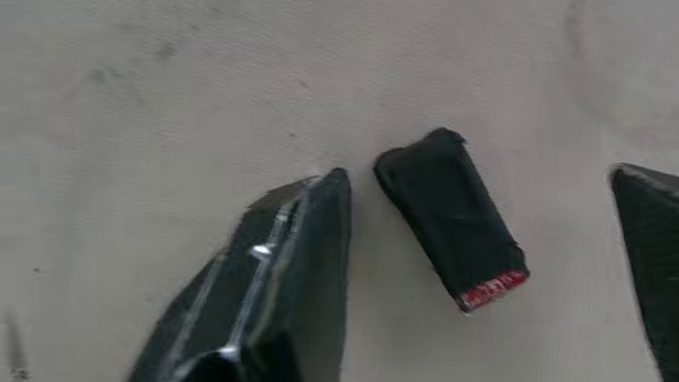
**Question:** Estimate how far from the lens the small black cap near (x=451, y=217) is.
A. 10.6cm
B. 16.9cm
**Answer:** A

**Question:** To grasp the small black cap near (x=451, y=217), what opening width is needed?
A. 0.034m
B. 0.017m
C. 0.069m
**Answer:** B

